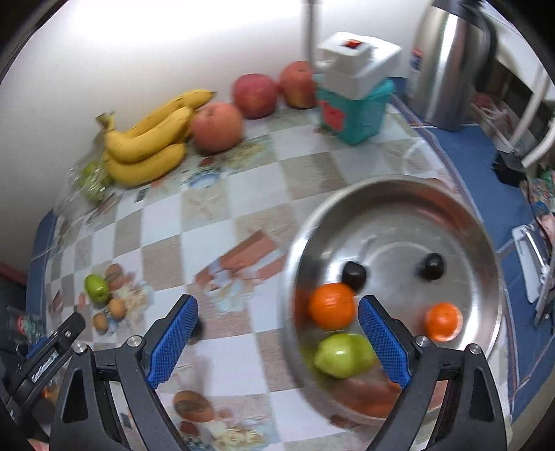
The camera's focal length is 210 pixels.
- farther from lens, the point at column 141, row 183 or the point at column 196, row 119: the point at column 141, row 183
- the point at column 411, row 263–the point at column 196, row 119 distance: 12.2 inches
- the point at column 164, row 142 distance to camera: 9.8 inches
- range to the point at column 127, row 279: 9.0 inches
